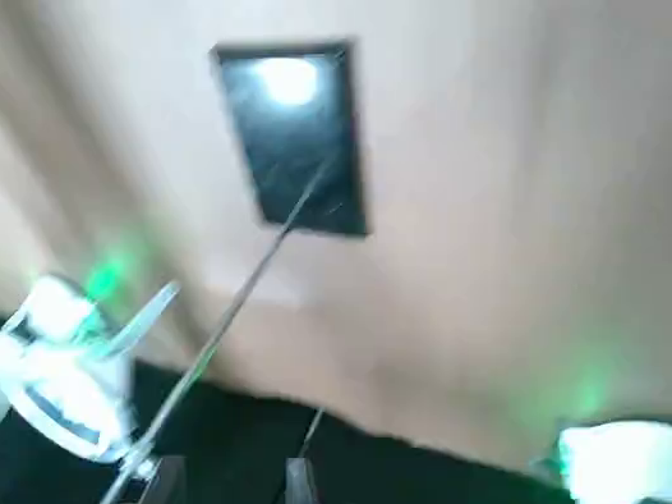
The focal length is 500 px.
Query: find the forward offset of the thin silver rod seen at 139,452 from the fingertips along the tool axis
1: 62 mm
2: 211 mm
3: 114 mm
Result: 2
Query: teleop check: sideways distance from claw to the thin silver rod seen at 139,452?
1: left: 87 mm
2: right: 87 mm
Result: 1
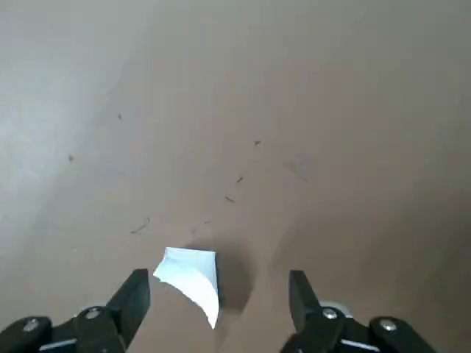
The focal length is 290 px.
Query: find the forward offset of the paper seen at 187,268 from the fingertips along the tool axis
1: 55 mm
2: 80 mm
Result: 2
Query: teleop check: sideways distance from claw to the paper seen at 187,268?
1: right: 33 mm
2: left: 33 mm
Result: 2
